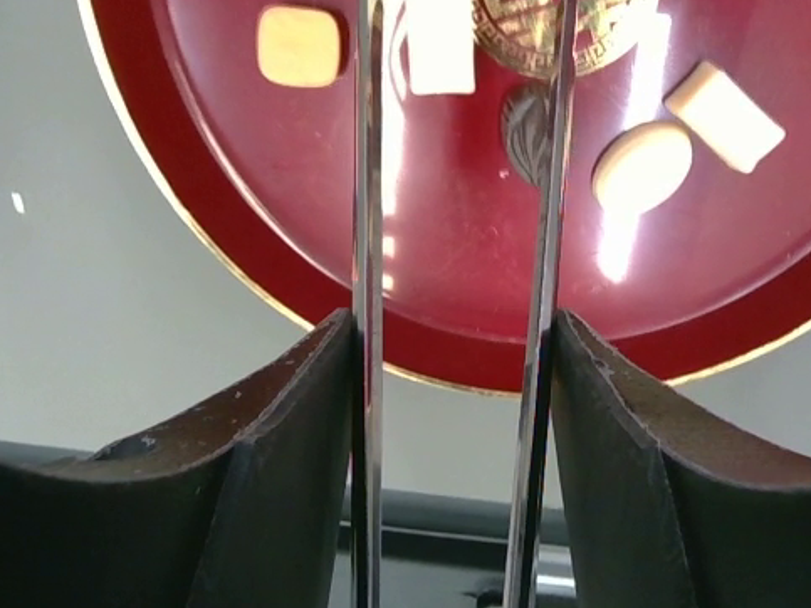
If the photo were cut along a vertical line running between the tan square at pixel (299, 47) and the cream block at pixel (726, 118), which piece would hold the tan square at pixel (299, 47), the left or right one?
Left.
If x runs from the photo's left edge rightward, is the cream block at pixel (726, 118)'s x minus the tan square at pixel (299, 47)'s x negative?
No.
